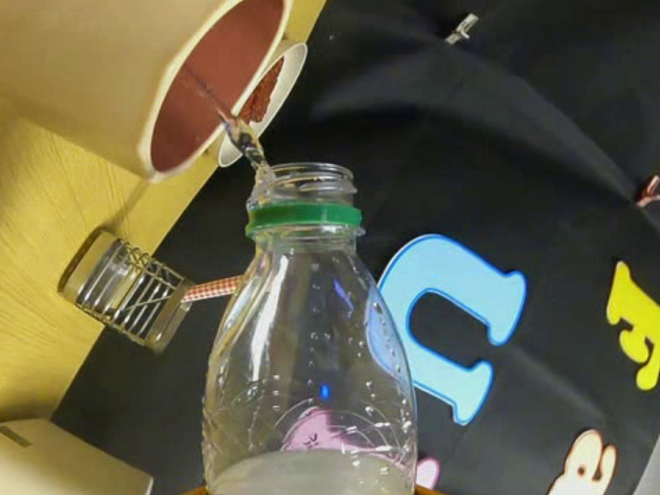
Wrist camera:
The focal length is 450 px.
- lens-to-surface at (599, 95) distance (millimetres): 934
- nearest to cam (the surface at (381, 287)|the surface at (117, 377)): surface at (117, 377)
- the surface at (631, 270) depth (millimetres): 1041
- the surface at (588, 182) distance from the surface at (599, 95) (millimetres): 274
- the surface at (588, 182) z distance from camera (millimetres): 1063
